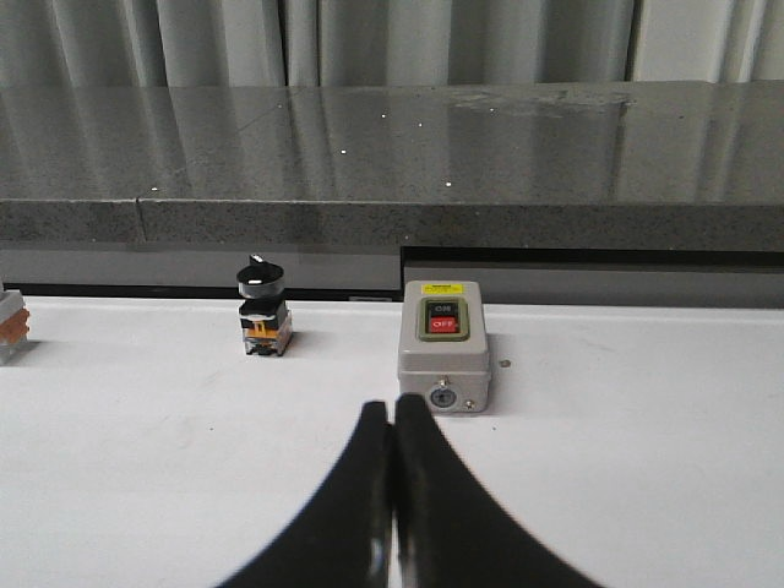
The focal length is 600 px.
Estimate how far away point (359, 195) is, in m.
0.512
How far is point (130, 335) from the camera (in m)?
0.499
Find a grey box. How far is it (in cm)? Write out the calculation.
Pixel: (444, 346)
Endpoints: (398, 347), (488, 347)
Size in pixels = 488 - 398 = 90 px
True size ≈ 5.6 cm
Depth = focal length · true size / size in pixels = 600 · 5.6 / 90 = 37.3 cm
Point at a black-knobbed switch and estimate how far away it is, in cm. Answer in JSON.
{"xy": [263, 312], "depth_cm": 44.6}
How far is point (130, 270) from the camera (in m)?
0.554
